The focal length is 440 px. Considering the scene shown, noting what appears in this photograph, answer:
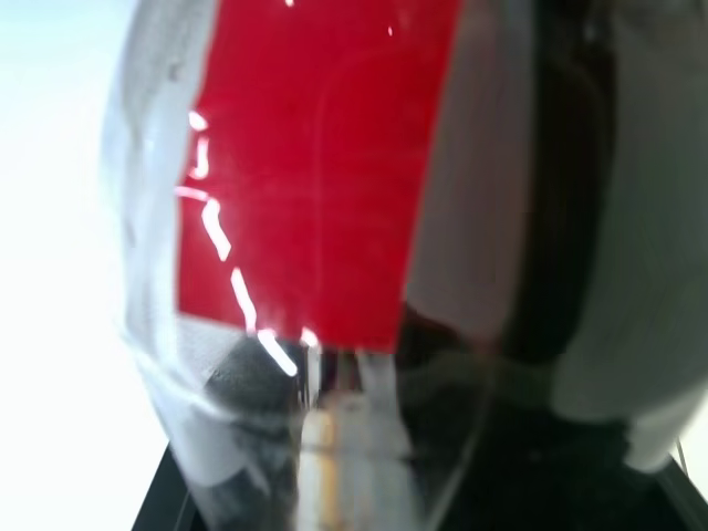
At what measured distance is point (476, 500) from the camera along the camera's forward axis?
3.28 inches

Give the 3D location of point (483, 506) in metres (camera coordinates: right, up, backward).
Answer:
(0.025, -0.045, -0.081)

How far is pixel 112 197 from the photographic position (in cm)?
27.8

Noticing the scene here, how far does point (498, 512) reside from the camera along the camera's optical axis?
0.078m

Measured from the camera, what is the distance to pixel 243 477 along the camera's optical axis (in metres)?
0.108

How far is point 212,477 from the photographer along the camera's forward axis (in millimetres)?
93

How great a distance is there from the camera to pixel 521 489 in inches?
3.21

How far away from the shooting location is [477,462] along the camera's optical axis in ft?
0.319

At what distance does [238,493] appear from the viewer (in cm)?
9.6

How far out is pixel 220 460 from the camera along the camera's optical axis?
11.1 cm

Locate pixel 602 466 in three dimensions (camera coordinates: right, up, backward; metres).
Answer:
(0.052, -0.041, -0.089)

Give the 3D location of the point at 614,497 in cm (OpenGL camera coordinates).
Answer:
(4.5, -4.0, -7.4)
